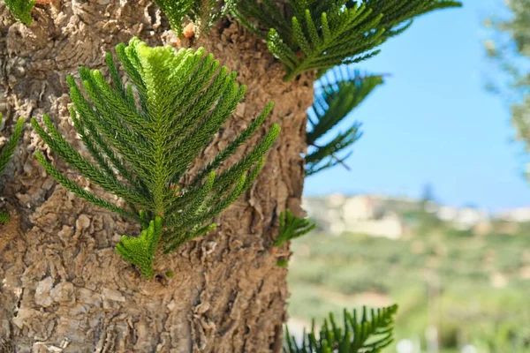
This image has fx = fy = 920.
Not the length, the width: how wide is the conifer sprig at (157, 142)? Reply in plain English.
Side to side, the width of the conifer sprig at (157, 142) is about 198 millimeters.
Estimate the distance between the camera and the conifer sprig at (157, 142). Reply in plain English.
The camera is separated from the conifer sprig at (157, 142) by 787 millimeters.
